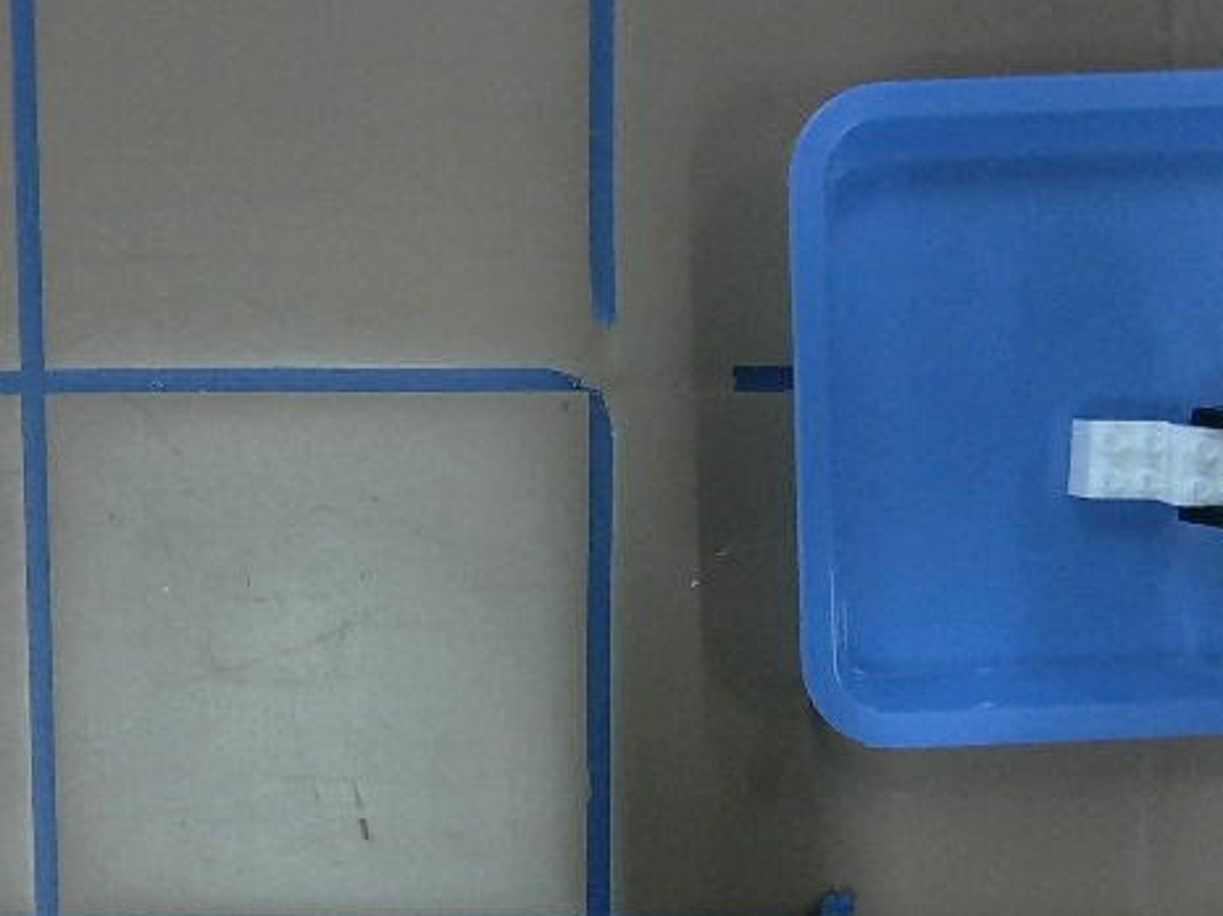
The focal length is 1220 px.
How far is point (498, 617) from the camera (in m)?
0.528
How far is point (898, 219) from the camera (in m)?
0.513
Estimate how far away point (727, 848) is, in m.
0.536
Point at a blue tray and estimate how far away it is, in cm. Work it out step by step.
Position in the image: (1032, 254)
Edge pixels: (1077, 76), (1090, 737)
Size in the image = sqrt((1090 - 1077)^2 + (737 - 76)^2) = 661 px
Actual size: about 26.5 cm
Distance from the camera = focal length * actual size / size in the image = 1220 * 26.5 / 661 = 48.9 cm
